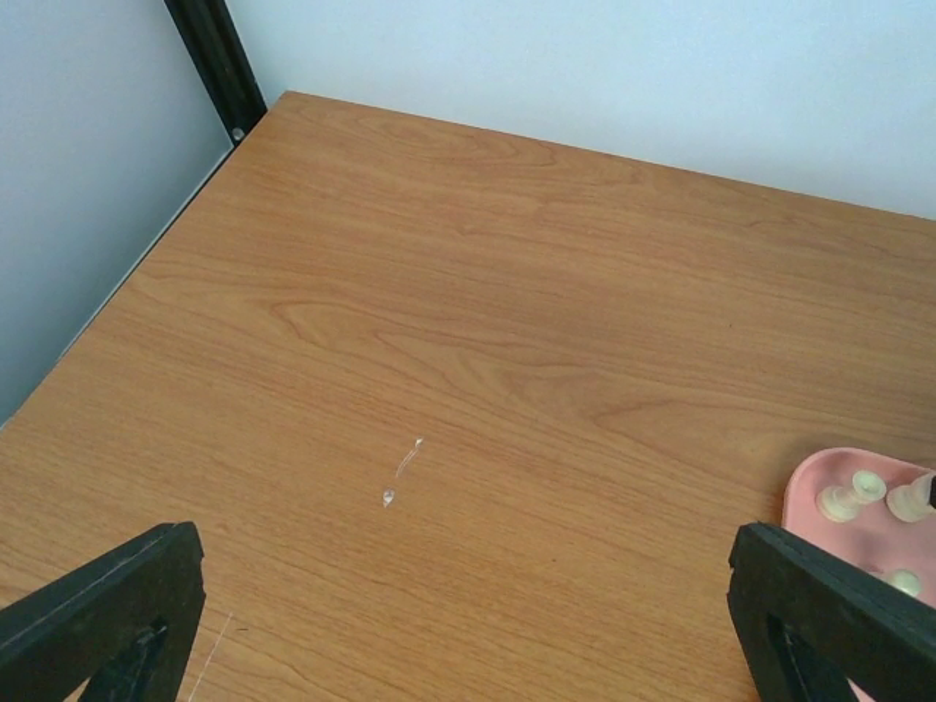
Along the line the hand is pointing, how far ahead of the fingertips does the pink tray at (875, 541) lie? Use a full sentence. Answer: Projected onto the approach axis, the distance from the fingertips to the pink tray comes to 13.2 cm.
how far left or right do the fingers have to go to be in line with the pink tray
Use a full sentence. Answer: To line the gripper up with the pink tray, it needs to move 19.1 cm right.
